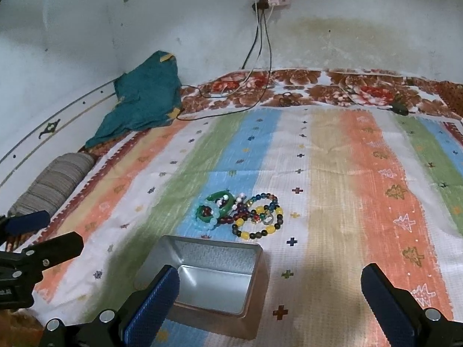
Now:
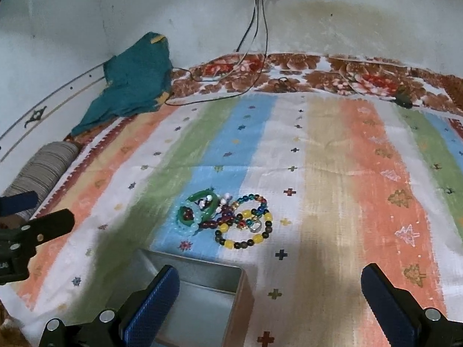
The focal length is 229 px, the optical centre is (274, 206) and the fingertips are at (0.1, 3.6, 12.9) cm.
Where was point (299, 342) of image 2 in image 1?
[311, 312]
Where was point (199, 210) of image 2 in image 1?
[217, 208]
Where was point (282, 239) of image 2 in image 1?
[292, 229]
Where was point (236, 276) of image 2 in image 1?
[253, 258]
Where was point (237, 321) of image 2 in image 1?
[253, 298]
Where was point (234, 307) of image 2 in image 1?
[251, 286]
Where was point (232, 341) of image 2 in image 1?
[250, 315]
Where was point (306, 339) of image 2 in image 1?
[317, 309]
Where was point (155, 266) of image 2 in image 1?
[177, 253]
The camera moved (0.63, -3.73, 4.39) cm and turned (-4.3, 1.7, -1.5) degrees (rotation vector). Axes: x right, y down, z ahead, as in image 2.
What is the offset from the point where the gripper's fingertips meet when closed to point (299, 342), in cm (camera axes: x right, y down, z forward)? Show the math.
Match in image 1: (311, 312)
Lens distortion: too large to triangulate
Depth ~ 21.4 cm
Right of the camera ~ 2.7 cm
Down from the camera ~ 14.6 cm
From the fingertips = (right, down, depth) - fingertips = (2.7, 14.6, 21.4) - (0.1, 3.6, 12.9) = (2.6, 11.0, 8.5) cm
Between the fingers? no
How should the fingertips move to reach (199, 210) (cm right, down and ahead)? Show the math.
Match in image 1: (217, 208)
Lens distortion: small
Corrected for the turn = (217, 208) rotated by (4.3, -1.7, 1.5) degrees = (210, 189)
Shift in y = 189 - 210 = -21 px
Pixels from centre = 189 - 206 = -17 px
Depth = (focal length * move down - pixels from centre * move ahead) / shift = (229 * (-3.73) - (-17) * 4.39) / (-21) = (-854.17 - (-74.63)) / (-21) = -779.54 / (-21) = 37.1 cm
Right of the camera ~ -12.6 cm
Down from the camera ~ 0.8 cm
From the fingertips = (right, down, depth) - fingertips = (-12.6, 0.8, 37.1) - (0.1, 3.6, 12.9) = (-12.7, -2.8, 24.2) cm
Between the fingers? no
